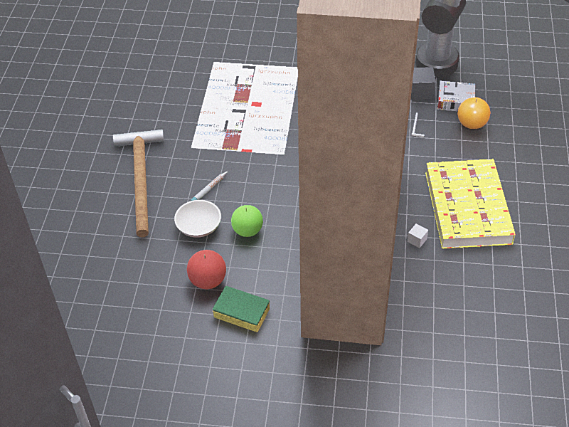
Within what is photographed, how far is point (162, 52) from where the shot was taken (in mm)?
2286

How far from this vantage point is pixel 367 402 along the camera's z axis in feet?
5.37

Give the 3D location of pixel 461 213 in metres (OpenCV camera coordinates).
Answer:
(0.362, 0.001, 1.880)

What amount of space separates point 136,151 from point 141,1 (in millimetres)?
583

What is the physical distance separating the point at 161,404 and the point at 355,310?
384mm

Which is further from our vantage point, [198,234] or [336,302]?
[198,234]

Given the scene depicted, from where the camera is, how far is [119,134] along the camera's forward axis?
6.755 feet

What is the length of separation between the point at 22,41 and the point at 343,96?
132.3 centimetres

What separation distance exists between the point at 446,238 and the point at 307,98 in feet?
2.19

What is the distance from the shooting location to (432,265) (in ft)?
6.02

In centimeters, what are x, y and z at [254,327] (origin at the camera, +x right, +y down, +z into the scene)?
(-5.5, 21.4, 172.8)

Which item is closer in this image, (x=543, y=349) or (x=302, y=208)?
(x=302, y=208)

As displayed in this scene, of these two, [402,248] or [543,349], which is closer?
[543,349]

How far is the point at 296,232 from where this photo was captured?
1897 millimetres

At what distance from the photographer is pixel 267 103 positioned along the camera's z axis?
215.5cm

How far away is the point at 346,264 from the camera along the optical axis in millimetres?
1544

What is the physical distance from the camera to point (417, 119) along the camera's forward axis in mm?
2105

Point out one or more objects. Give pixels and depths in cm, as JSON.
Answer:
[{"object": "marker", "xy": [209, 187], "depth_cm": 197.0}]
